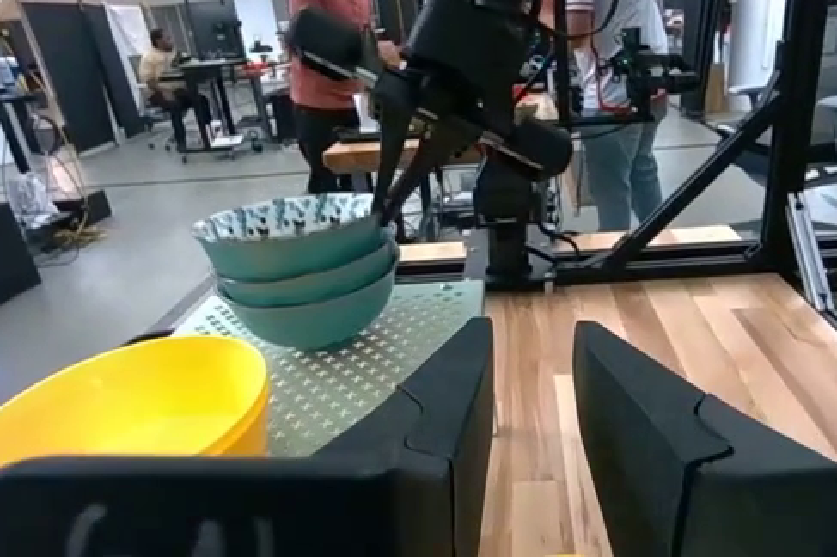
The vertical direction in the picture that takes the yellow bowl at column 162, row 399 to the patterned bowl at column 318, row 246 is up.
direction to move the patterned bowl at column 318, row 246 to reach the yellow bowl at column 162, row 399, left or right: left
